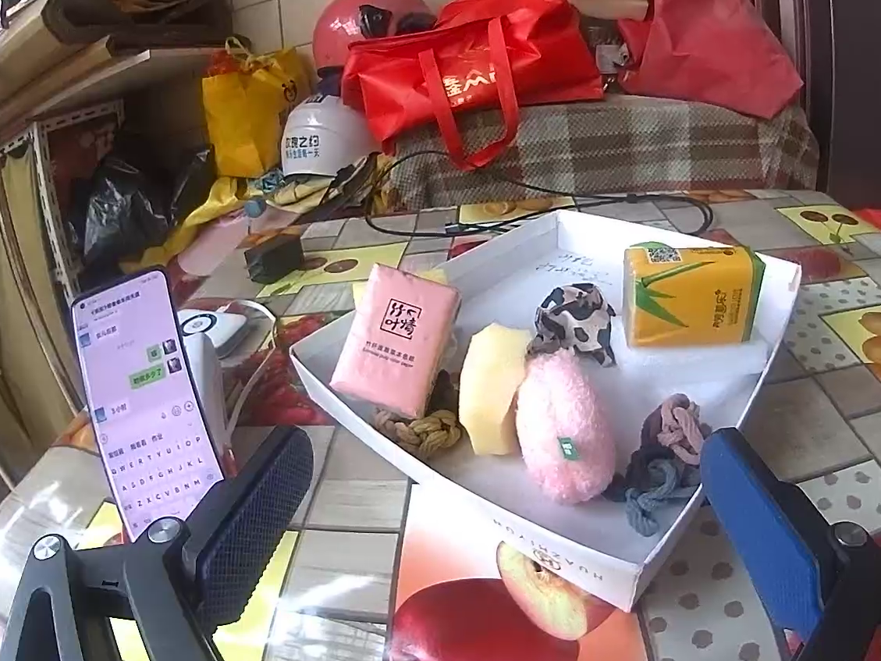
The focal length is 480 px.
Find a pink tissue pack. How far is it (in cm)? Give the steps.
Location: (396, 342)
Edges: (374, 403), (418, 276)
Span in pixels = sqrt((418 - 374)**2 + (403 - 276)**2) = 134 px
Physical span ~ 7.0 cm
Distance = focal length * physical span / span in pixels = 480 * 7.0 / 134 = 25.1 cm
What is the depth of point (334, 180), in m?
0.80
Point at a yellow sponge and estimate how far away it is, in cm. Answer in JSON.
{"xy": [490, 389], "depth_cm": 21.7}
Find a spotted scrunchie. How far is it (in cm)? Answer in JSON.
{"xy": [575, 324], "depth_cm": 30.0}
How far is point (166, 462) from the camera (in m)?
0.19
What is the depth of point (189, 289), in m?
0.75
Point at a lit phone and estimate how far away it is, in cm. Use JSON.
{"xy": [142, 397], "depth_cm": 19.9}
